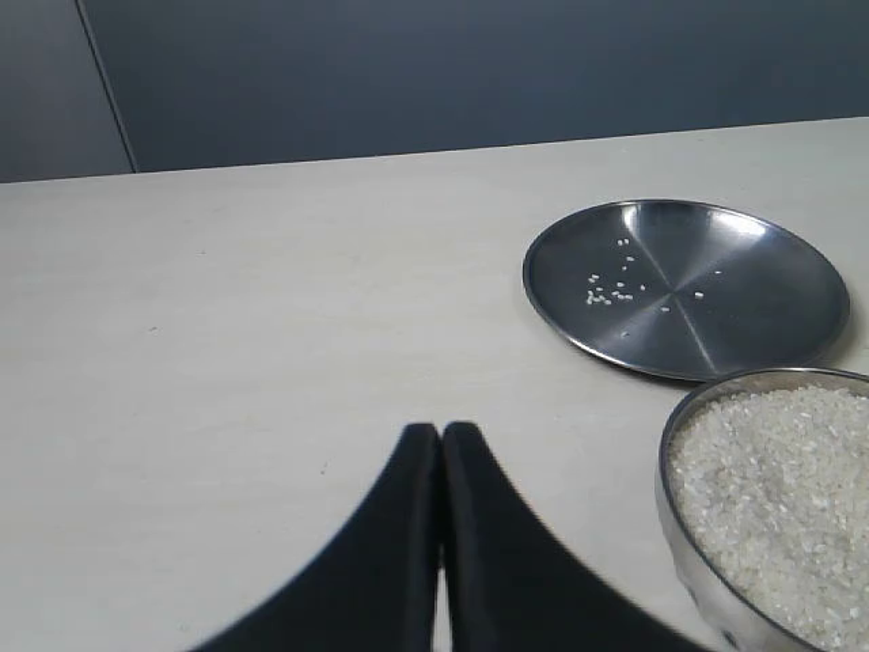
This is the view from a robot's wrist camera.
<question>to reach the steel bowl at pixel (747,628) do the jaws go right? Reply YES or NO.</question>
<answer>YES</answer>
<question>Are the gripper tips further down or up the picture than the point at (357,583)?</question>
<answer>up</answer>
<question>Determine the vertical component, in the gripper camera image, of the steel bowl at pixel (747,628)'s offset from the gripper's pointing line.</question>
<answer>down by 10.1cm</answer>
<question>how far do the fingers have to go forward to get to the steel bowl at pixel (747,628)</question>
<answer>about 6.2cm</answer>
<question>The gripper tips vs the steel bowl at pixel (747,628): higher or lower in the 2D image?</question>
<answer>higher</answer>
